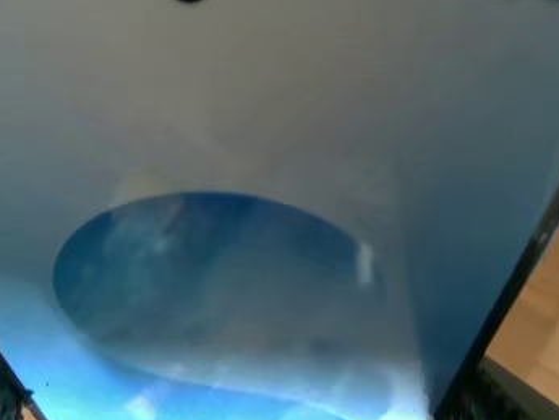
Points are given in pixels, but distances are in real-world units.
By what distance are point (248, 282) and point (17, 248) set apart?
33 mm

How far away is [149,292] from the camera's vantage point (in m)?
0.076

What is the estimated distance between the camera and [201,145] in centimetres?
6.2

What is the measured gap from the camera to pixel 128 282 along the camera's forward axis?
0.074 m

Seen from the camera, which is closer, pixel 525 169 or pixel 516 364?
pixel 525 169

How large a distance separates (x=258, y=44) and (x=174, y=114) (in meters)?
0.013

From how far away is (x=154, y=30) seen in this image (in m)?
0.053

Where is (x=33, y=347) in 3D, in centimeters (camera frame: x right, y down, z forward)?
(-4.0, 2.2, 8.2)

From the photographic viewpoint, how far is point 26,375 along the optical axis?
0.284 feet

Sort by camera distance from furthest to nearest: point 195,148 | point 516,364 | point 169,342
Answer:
1. point 516,364
2. point 169,342
3. point 195,148

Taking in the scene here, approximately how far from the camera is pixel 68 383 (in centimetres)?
8.8

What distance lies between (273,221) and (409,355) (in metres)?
0.034

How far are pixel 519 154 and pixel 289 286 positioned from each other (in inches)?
1.34

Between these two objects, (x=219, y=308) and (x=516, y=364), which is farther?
(x=516, y=364)

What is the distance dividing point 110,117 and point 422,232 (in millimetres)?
42

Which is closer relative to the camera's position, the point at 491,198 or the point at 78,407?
the point at 491,198

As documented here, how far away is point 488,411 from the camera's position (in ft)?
0.262

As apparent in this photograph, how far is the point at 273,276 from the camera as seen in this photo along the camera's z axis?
7.5 centimetres

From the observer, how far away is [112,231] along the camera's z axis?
0.226 feet

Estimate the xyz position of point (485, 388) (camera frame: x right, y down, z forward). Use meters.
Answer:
(0.030, 0.026, 0.082)

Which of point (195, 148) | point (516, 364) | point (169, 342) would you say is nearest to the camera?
point (195, 148)

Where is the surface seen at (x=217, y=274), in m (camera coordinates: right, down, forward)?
(-0.009, 0.009, 0.074)
